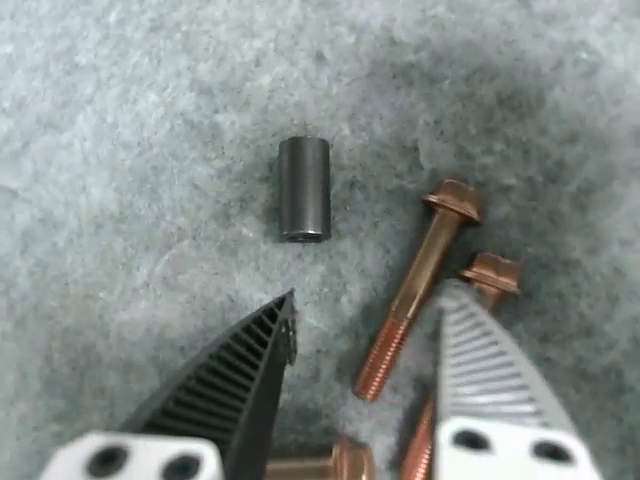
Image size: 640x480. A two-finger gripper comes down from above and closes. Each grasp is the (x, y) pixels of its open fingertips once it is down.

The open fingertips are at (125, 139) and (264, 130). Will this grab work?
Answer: No

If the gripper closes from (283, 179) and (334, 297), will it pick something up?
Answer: No

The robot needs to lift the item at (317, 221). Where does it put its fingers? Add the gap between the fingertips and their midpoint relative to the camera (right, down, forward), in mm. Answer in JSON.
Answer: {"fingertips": [[256, 197], [363, 190]], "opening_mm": 38, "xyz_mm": [-4, -16, 155]}

